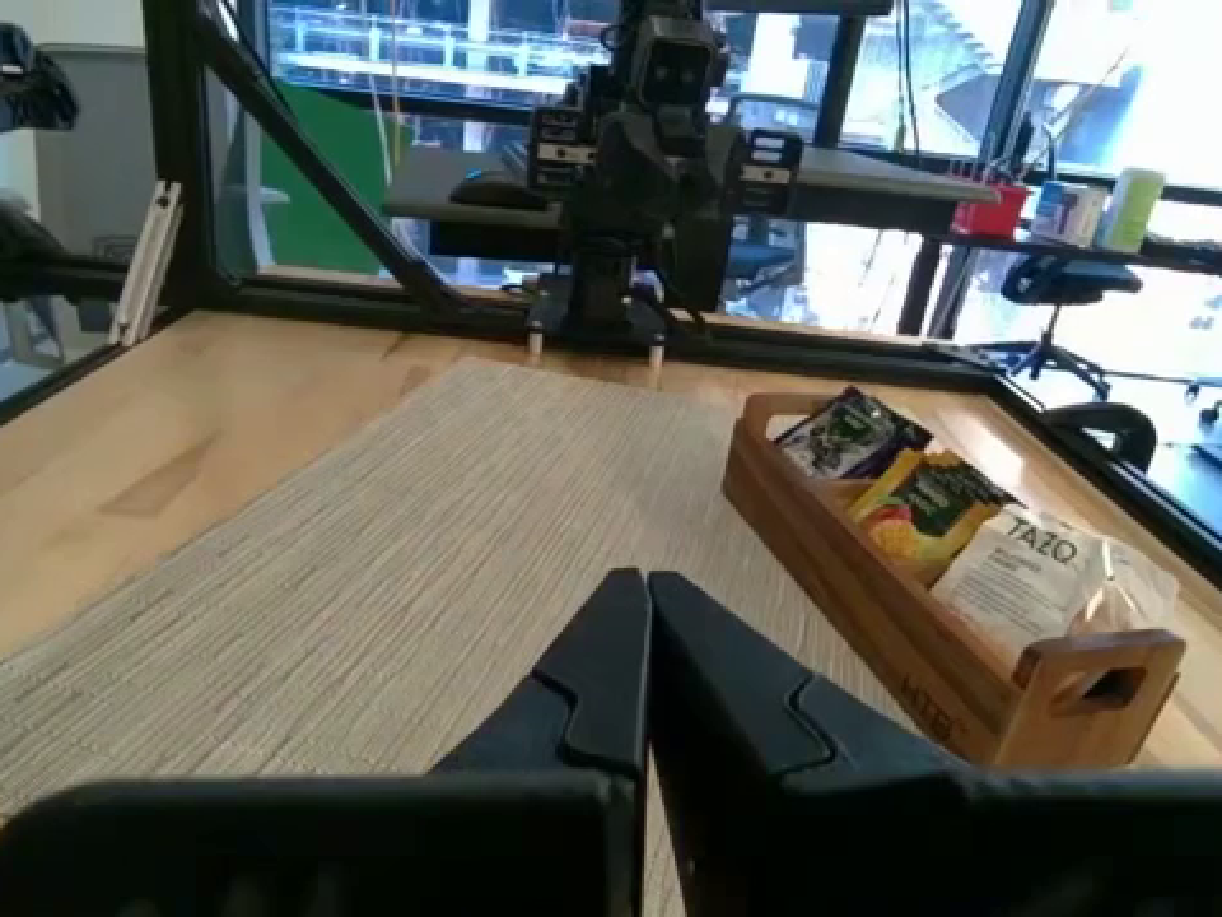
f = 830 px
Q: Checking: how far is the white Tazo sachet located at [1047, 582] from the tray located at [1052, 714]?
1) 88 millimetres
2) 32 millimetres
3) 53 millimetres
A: 3
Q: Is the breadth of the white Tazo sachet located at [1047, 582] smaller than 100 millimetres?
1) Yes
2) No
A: 1
